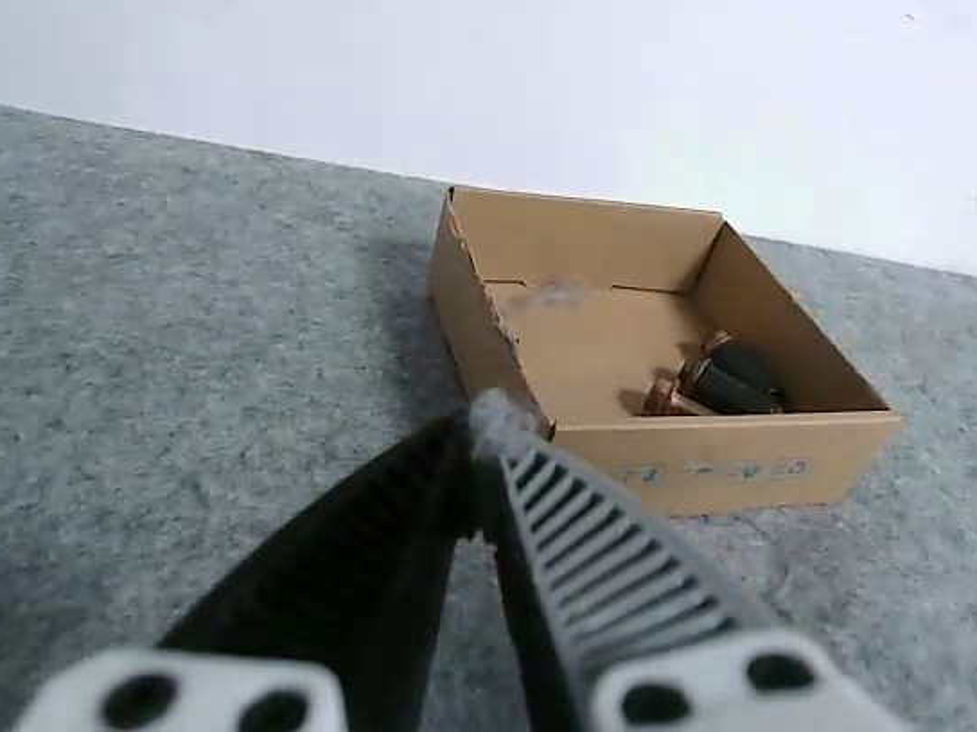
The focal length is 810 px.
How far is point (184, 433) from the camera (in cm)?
27.5
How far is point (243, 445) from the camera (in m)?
0.277
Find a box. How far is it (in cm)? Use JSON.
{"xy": [563, 329], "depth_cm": 38.0}
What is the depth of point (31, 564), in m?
0.225
